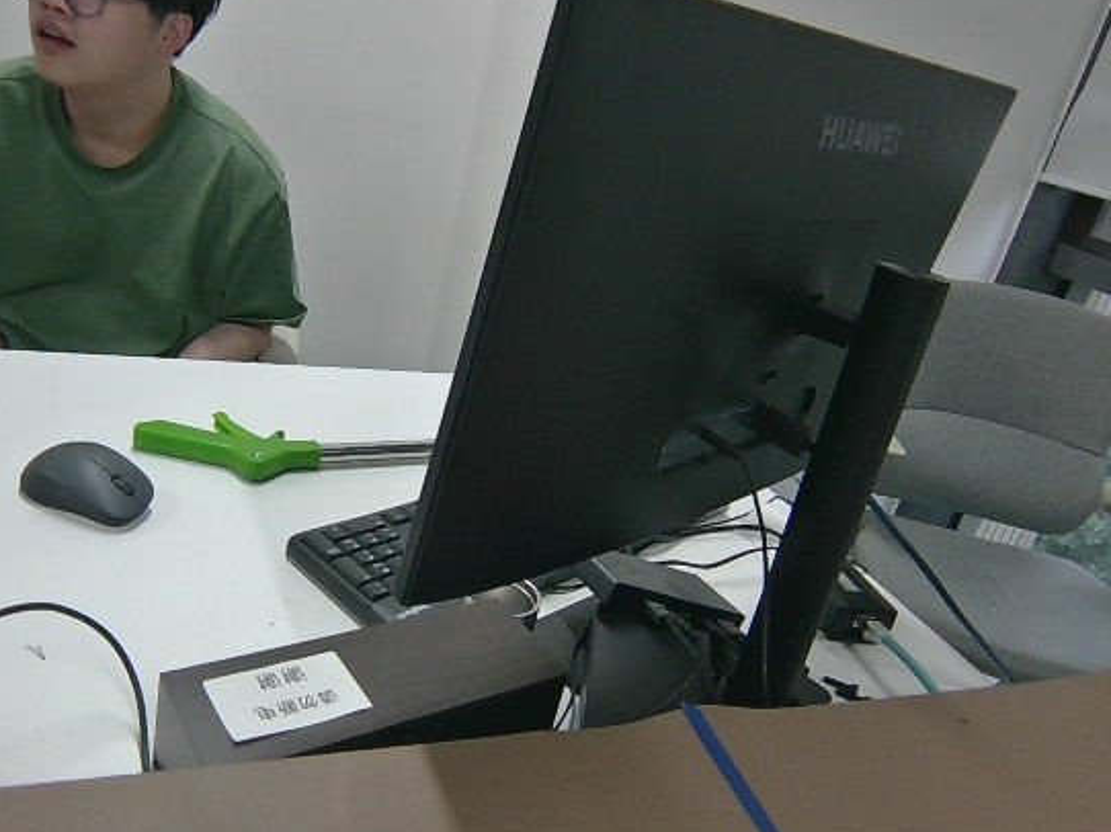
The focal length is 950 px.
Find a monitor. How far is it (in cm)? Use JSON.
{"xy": [722, 167], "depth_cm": 47.2}
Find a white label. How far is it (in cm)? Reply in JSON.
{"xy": [302, 691], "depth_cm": 51.9}
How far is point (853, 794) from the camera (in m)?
0.476
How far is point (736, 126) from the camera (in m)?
0.465
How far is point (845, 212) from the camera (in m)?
0.579
